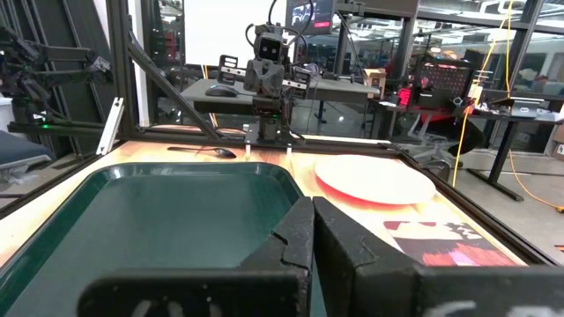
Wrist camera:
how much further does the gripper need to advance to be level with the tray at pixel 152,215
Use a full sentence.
Along the gripper's pointing direction, the tray at pixel 152,215 lies ahead of the fingertips by 27.0 cm.

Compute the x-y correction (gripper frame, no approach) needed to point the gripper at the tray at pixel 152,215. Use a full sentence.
In the gripper's own frame, pointing the fingers straight at the tray at pixel 152,215 calls for a shift of 21.3 cm to the left and 17.1 cm down.

